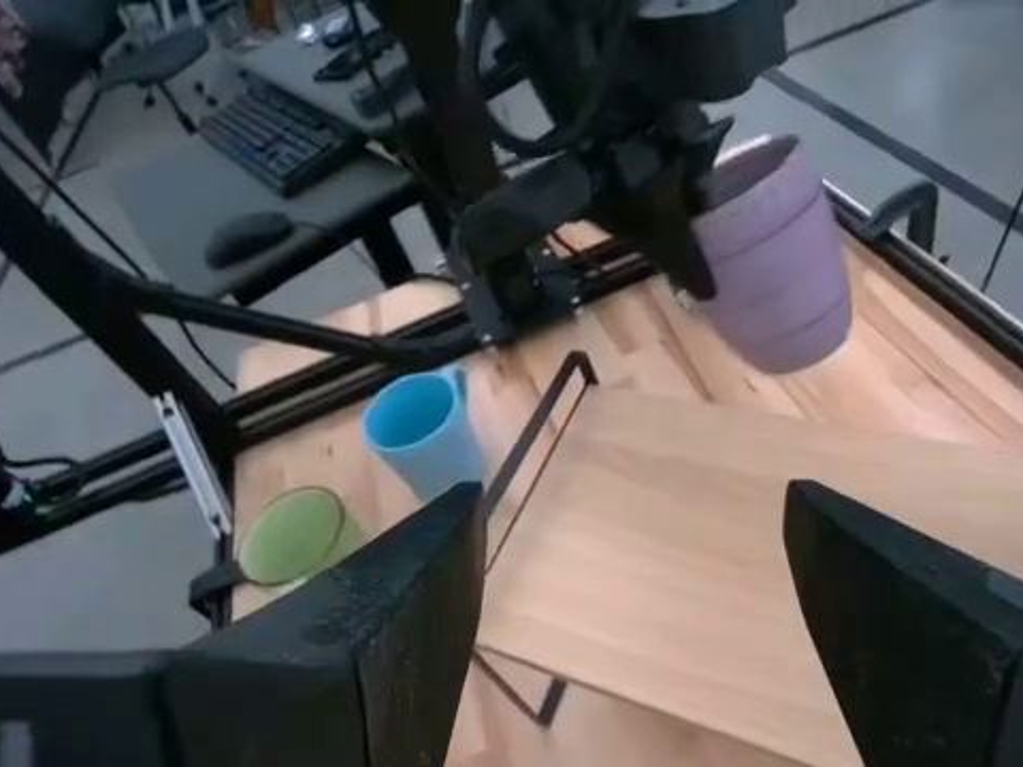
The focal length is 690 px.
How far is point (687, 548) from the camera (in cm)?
39.9
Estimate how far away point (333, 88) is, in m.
1.113
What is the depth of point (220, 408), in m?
0.750
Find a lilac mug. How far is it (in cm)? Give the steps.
Pixel: (768, 254)
Edge pixels: (752, 140), (783, 374)
Size in the image = sqrt((783 - 752)^2 + (374 - 140)^2) = 236 px
Actual size: about 12.3 cm
Distance from the camera = focal length * actual size / size in the image = 690 * 12.3 / 236 = 36.0 cm
